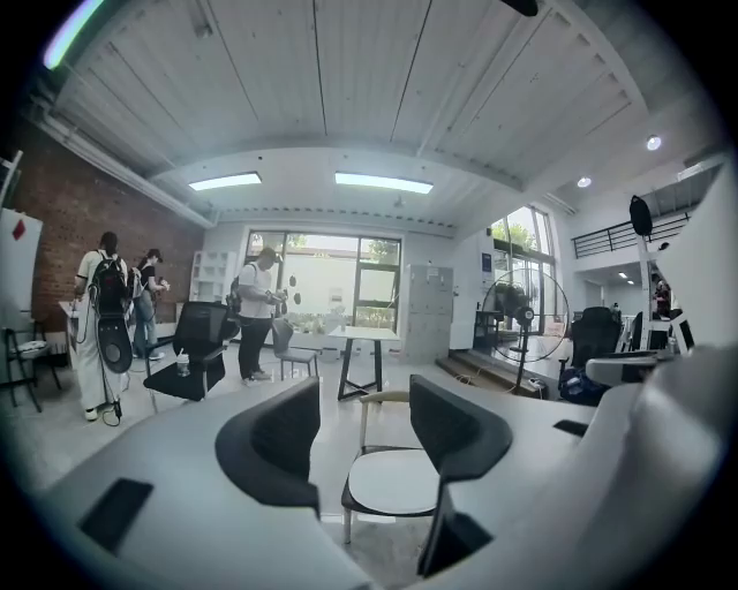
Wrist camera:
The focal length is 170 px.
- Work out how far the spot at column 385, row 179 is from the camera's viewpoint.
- Close to 266.8 centimeters.
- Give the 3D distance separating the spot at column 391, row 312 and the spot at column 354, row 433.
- The distance is about 407.8 centimeters.
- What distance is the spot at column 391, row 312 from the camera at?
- The camera is 560.1 centimeters from the spot at column 391, row 312.
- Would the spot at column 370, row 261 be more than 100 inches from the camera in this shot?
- Yes.
